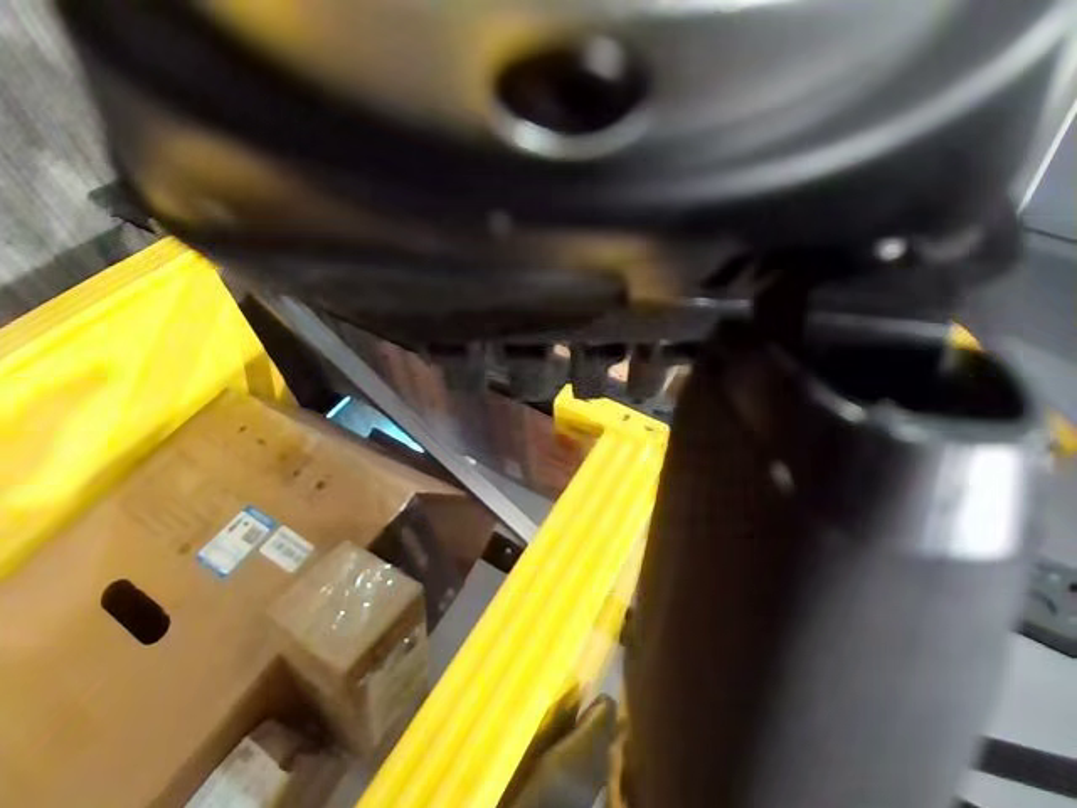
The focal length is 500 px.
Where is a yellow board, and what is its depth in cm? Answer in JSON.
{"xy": [122, 357], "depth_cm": 44.3}
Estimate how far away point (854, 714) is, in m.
0.051
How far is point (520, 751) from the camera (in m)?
0.242
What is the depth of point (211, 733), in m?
0.363
